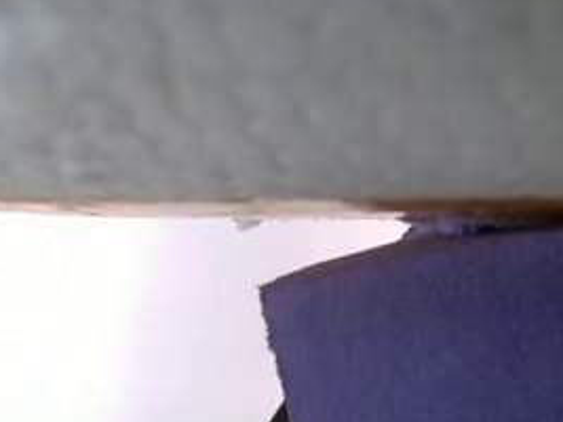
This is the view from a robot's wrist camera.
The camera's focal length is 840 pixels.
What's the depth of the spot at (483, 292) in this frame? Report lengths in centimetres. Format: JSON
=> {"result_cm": 5.7}
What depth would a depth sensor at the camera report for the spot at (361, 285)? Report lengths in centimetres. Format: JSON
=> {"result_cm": 6.1}
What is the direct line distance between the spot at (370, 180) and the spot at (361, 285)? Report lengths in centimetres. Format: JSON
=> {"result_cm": 0.9}
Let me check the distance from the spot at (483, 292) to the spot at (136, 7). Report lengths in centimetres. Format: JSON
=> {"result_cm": 2.9}
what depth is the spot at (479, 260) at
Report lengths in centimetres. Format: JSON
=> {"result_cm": 5.7}
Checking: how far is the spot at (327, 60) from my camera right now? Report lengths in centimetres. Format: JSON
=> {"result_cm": 5.1}
